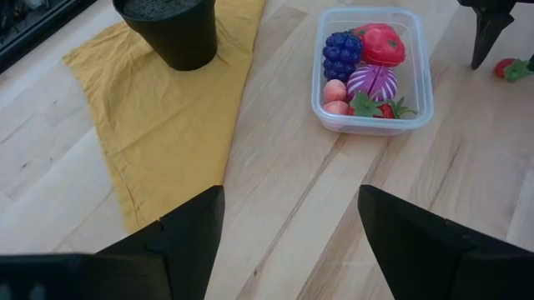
sideways offset of the small strawberry @ (x=511, y=70) from fingertips: right by 280 mm
the black pot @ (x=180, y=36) from gripper fingertips: 284 mm
TCP to the small strawberry @ (x=511, y=70) along tool axis: 241 mm
the small strawberry @ (x=511, y=70) vertical alignment error from the gripper axis, hand camera: up by 39 mm
